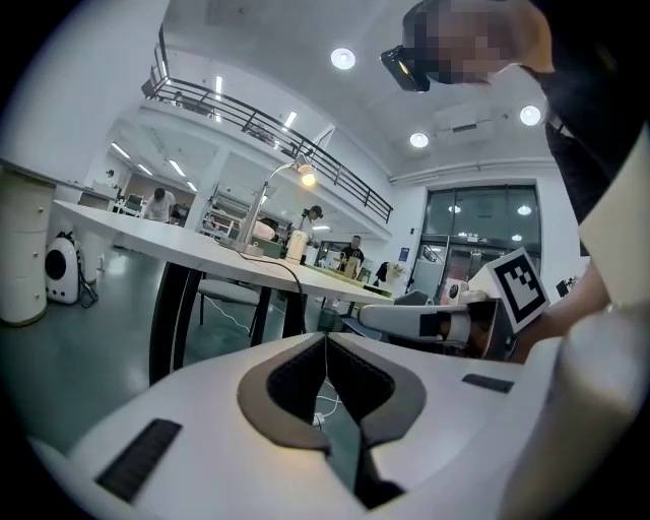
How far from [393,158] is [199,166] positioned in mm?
6318

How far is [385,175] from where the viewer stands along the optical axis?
507.9cm

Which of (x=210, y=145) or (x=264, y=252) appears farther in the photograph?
(x=210, y=145)

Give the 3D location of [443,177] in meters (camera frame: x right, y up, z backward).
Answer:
(3.740, 2.598, -3.816)

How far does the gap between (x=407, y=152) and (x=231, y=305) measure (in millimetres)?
6324

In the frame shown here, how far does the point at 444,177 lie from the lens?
3.786 m

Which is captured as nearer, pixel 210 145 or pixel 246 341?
pixel 246 341

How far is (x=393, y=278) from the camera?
4.443m

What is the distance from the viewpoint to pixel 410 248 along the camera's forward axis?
439.4 cm

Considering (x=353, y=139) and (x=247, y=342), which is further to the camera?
(x=353, y=139)

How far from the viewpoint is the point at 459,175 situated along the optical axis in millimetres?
3398

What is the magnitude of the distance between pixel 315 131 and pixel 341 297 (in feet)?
20.971

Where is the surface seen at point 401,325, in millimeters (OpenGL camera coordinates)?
(68, -60, -122)

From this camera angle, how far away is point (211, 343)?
87.7 cm

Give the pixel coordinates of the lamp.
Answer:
[304, 179]

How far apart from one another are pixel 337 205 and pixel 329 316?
2939mm

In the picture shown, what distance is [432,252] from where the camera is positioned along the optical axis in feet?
13.406

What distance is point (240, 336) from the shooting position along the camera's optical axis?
112.4 centimetres
